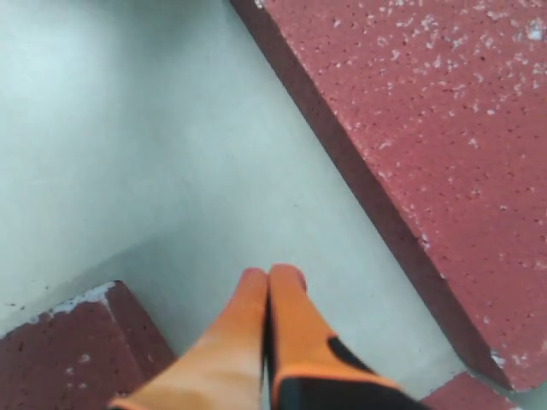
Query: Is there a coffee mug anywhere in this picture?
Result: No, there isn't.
Query: Lateral offset, tool tip to the large brick at 444,128 (cm)?
Result: 7.3 centimeters to the right to line up with the large brick at 444,128.
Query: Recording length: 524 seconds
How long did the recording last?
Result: 524 seconds
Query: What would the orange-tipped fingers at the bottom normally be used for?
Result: Gripping and picking things up
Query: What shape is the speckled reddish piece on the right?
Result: A flat rectangular slab
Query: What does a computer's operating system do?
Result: It manages the computer's hardware and lets other programs run on it.
